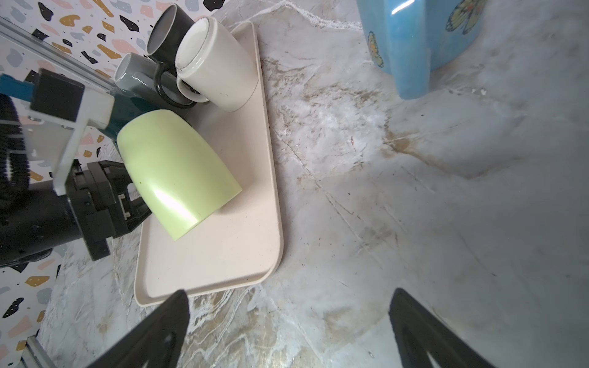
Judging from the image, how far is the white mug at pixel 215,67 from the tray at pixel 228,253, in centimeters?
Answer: 20.9 centimeters.
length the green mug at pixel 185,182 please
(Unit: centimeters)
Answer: 11.2 centimeters.
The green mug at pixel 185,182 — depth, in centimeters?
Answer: 18.1 centimeters.
